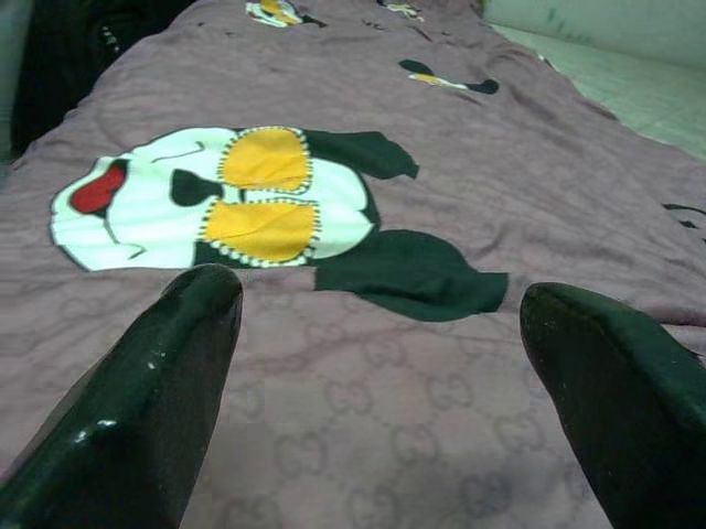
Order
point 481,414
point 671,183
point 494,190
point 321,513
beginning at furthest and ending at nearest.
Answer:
point 671,183, point 494,190, point 481,414, point 321,513

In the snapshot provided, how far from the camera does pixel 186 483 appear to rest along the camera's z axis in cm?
7.3

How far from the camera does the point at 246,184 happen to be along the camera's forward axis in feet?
0.965

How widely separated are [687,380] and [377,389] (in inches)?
3.91

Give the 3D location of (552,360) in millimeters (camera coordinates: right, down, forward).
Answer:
(39, 20, 90)

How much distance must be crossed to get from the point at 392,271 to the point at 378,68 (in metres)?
0.450

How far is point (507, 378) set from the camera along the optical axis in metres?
0.166

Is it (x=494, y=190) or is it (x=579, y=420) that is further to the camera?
(x=494, y=190)

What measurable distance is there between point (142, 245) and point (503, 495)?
0.643 ft

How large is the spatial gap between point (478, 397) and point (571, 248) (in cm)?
17.1

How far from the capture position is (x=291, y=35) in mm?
655

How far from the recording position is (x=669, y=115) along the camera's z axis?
0.803m

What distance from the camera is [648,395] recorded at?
62 mm

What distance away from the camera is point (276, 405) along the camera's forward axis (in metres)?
0.141

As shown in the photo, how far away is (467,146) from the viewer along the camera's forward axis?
42.1 centimetres

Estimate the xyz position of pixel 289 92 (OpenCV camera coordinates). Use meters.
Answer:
(-0.070, -0.174, 0.462)

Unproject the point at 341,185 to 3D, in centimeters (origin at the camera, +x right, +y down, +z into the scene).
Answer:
(-1.1, -5.1, 30.4)

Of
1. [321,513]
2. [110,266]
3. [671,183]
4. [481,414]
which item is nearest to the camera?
[321,513]

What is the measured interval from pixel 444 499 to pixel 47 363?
13.2 centimetres

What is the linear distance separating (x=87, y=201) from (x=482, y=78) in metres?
0.565

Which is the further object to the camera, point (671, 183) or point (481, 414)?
point (671, 183)

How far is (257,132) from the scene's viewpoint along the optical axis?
0.334 m

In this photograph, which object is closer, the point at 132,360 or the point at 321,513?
the point at 132,360
